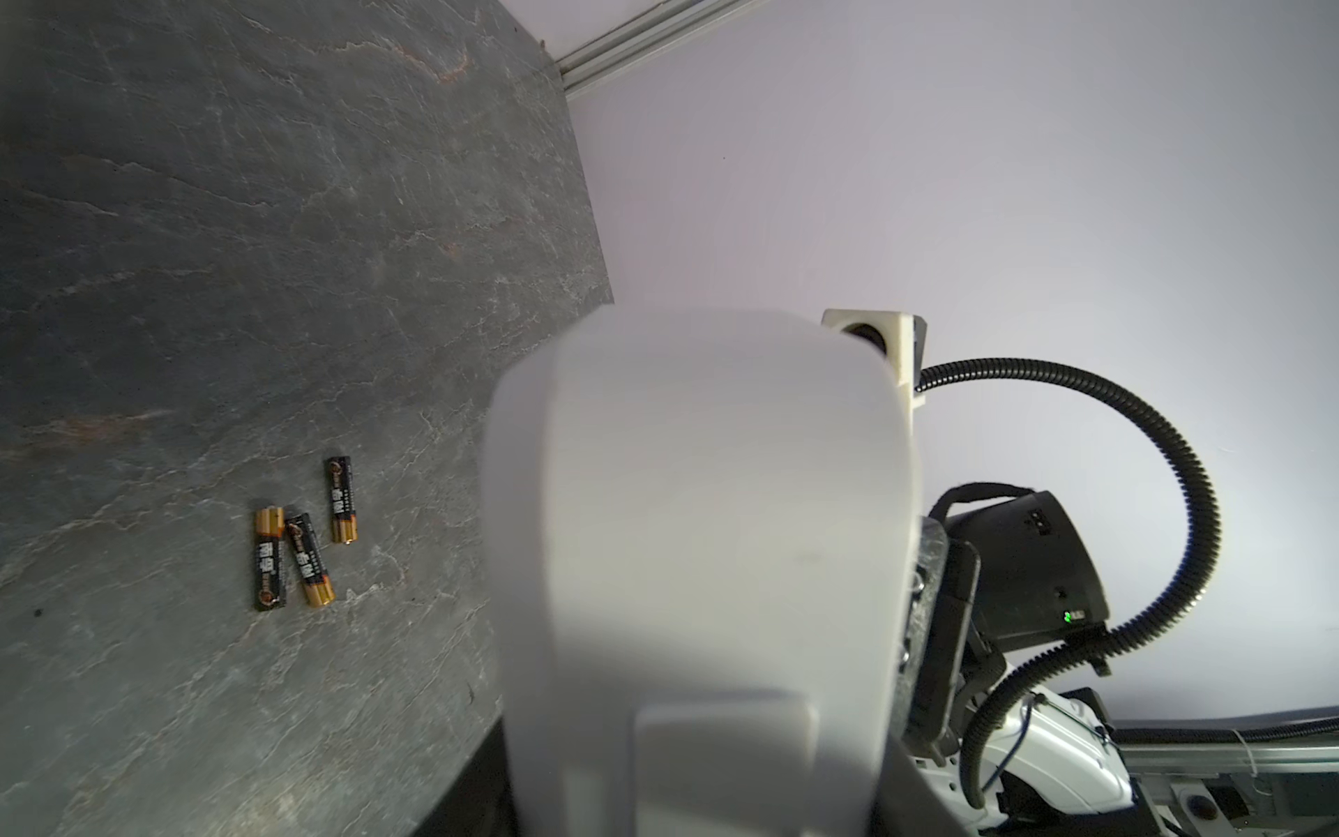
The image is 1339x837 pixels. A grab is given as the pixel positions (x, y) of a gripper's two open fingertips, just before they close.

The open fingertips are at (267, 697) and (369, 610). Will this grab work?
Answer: No

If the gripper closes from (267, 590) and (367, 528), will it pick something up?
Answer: No

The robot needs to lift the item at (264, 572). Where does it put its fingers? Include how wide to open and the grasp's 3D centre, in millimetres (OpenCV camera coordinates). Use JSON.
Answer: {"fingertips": [[220, 589], [333, 543]], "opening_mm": 49, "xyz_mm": [-185, 66, 221]}

